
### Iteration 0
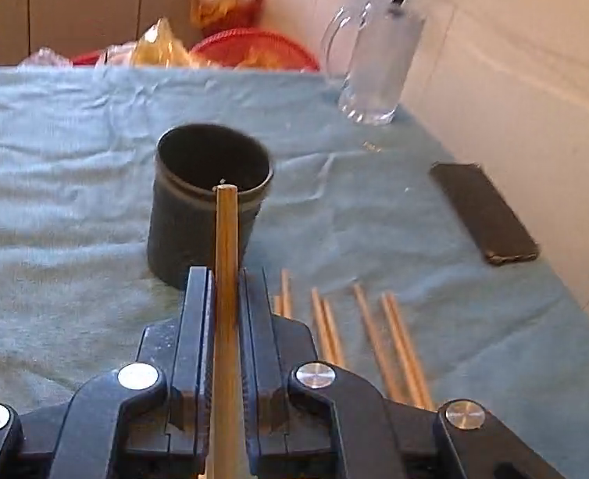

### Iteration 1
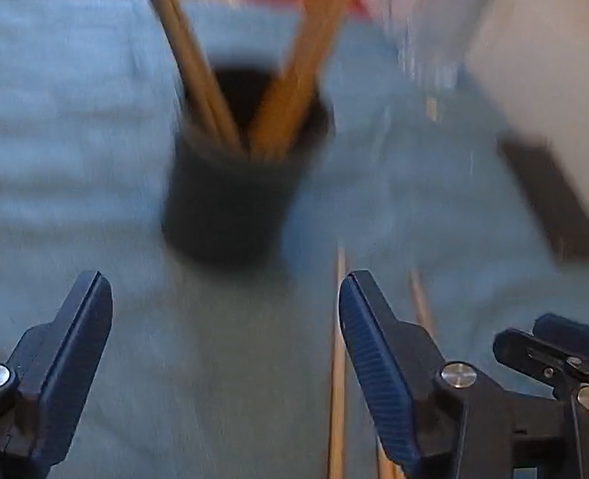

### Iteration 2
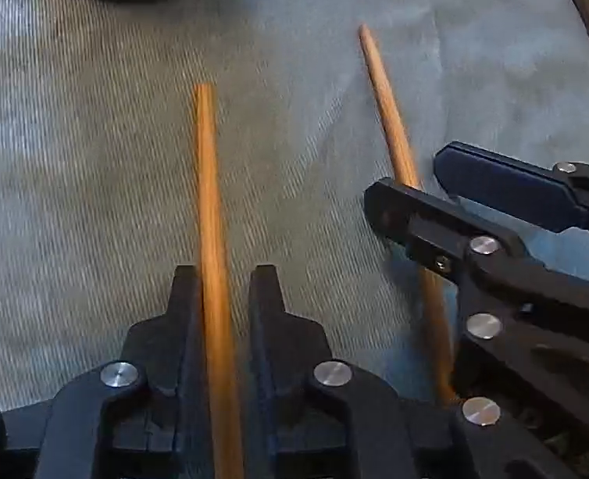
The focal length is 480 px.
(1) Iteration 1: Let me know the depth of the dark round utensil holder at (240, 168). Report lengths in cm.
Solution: 21.7
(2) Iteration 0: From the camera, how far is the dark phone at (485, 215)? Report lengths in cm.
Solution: 51.9
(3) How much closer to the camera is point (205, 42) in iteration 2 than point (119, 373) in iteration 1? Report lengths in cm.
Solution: 7.3
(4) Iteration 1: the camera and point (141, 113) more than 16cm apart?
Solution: Yep
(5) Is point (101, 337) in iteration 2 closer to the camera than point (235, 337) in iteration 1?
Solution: Yep
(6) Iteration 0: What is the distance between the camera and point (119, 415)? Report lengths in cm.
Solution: 6.9
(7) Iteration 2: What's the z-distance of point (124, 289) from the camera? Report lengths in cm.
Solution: 12.5
